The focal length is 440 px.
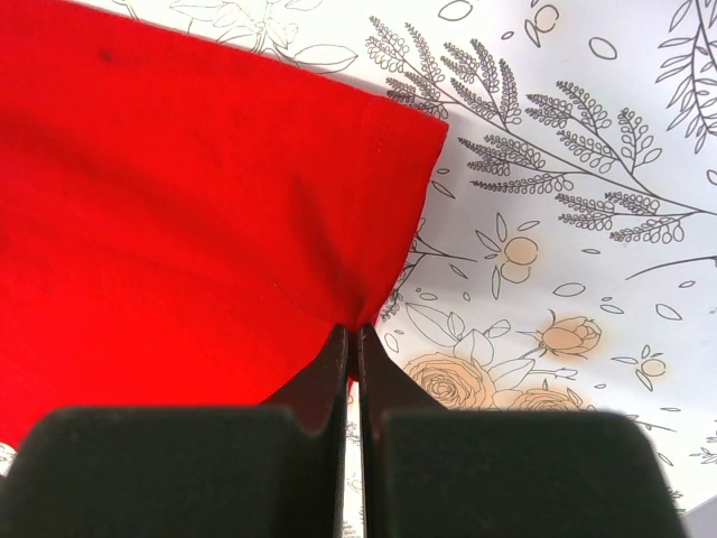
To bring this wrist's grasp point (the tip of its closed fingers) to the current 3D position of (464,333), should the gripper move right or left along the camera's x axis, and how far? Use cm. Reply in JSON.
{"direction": "right", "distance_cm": 4.2}

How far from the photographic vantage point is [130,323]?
0.210 meters

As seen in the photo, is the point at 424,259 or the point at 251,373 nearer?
the point at 424,259

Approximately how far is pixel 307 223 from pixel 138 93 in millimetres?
74

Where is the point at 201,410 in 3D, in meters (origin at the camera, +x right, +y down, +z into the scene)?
(-0.012, 0.011, 0.034)

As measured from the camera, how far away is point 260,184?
6.00 inches

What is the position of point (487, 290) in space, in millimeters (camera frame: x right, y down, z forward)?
(46, 6, 157)

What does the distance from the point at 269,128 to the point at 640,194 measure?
11.5cm

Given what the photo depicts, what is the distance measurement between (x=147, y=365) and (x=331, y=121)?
0.160 metres

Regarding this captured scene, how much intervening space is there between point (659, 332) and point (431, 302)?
0.076 m

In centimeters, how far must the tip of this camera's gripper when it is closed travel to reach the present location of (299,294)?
2.9

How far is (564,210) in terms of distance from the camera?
5.34 inches

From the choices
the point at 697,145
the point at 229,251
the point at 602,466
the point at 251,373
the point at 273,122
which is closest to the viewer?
the point at 602,466

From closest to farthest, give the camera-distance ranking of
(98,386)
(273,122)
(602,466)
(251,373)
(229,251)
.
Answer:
(602,466) < (273,122) < (229,251) < (251,373) < (98,386)

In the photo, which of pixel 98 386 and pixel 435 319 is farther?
pixel 98 386

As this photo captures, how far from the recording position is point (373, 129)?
13.4 cm

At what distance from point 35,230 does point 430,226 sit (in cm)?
17.9

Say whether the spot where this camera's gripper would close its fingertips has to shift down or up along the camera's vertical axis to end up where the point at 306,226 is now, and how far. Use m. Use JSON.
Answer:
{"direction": "up", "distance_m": 0.035}

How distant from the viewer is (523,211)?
0.140m

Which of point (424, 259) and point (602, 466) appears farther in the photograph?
point (424, 259)

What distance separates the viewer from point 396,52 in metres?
0.128

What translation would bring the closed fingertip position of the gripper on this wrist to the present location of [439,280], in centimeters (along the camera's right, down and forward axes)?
(3.1, -1.7, 1.2)

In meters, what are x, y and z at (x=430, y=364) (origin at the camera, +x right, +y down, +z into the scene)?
(0.030, 0.038, 0.183)

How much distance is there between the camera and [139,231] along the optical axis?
17.8cm

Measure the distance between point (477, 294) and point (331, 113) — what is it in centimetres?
8.0

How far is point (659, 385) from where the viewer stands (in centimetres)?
15.5

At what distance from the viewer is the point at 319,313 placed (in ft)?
0.553
